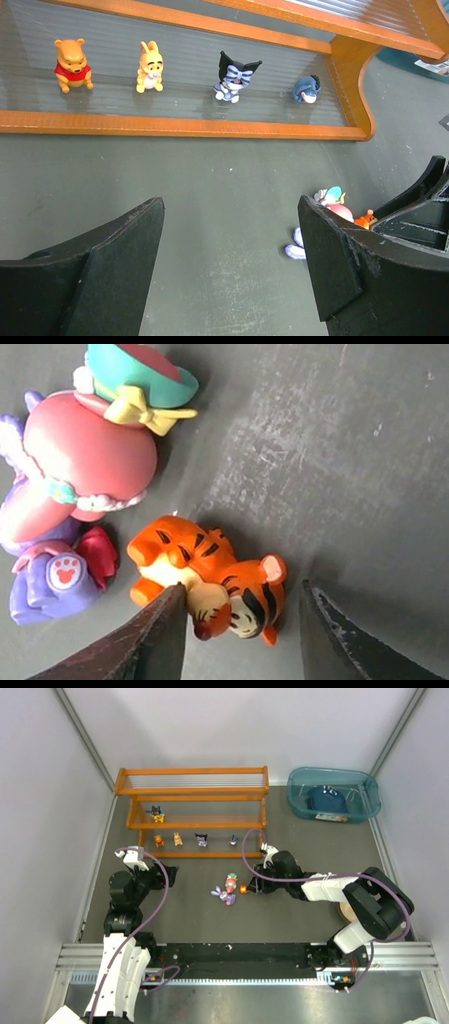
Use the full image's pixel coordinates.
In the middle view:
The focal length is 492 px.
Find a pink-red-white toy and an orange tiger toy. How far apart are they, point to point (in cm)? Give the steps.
Pink-red-white toy: pixel (95, 455), depth ≈ 14.6 cm
Orange tiger toy: pixel (213, 577), depth ≈ 14.3 cm
Difference across the image ≈ 5.1 cm
Depth difference = 14.6 - 14.3 = 0.3 cm
Distance = √(difference across the image² + depth difference²) = √(5.1² + 0.3²) = 5.1 cm
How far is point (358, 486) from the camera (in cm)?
14.0
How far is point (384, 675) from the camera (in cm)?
8.2
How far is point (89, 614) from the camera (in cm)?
20.9
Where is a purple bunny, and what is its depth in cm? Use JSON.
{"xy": [44, 580], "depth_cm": 17.3}
